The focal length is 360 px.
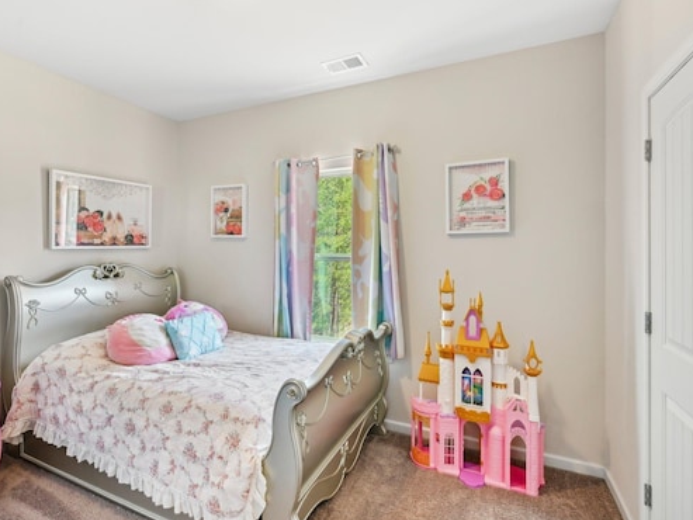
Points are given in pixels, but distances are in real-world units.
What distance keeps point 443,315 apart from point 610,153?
1.32 meters

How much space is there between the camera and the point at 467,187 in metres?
2.56

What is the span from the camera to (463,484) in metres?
2.24

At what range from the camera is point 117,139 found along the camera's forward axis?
9.44ft

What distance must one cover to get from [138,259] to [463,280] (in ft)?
8.95

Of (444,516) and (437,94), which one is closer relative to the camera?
(444,516)

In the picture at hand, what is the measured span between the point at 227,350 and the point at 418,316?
1413mm

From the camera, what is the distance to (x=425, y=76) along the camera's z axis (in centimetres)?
267

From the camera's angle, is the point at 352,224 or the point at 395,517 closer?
the point at 395,517

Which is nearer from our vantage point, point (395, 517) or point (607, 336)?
point (395, 517)

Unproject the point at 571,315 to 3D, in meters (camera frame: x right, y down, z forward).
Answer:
(1.37, 0.34, 2.41)

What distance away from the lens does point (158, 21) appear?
194 centimetres

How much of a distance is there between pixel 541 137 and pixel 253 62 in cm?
198

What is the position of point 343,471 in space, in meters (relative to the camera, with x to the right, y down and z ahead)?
(-0.03, 1.19, 2.08)

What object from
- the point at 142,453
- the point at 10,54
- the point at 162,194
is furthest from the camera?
the point at 162,194

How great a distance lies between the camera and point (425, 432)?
2669 mm

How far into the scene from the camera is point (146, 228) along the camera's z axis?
10.2 feet

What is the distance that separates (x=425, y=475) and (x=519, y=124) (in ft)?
7.52

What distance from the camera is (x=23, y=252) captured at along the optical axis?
2262 millimetres

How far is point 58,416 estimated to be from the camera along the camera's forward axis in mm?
1941

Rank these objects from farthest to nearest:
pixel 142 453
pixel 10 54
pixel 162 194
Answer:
1. pixel 162 194
2. pixel 10 54
3. pixel 142 453

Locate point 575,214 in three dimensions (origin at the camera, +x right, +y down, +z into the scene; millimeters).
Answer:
(1383, -285, 2381)

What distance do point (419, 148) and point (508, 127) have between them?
568mm
